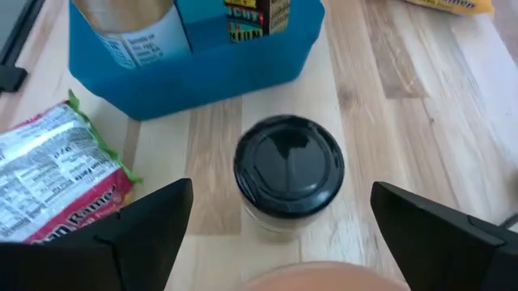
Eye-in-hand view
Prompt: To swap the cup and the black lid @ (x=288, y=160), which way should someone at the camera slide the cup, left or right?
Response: right

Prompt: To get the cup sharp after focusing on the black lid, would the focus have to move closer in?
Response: no

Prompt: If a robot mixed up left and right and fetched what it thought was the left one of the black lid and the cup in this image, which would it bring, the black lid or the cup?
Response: the black lid

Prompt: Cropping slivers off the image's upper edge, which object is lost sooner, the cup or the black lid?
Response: the cup

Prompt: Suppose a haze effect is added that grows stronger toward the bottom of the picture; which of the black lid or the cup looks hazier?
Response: the black lid

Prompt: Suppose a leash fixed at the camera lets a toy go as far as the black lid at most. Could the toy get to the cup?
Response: no

